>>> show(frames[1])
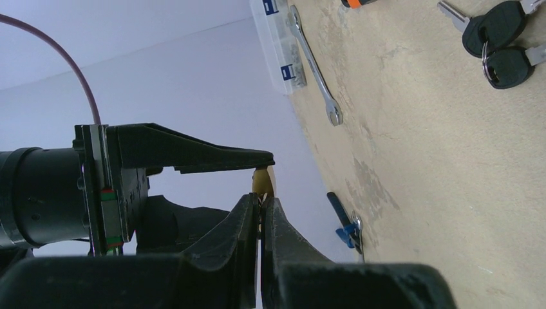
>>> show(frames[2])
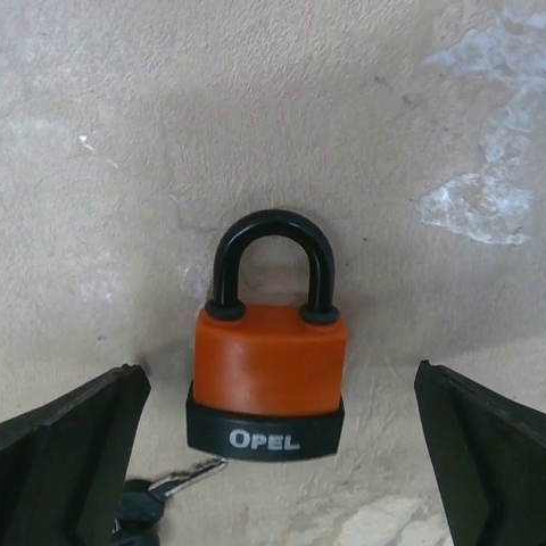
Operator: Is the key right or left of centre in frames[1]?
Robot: right
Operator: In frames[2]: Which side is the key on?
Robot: left
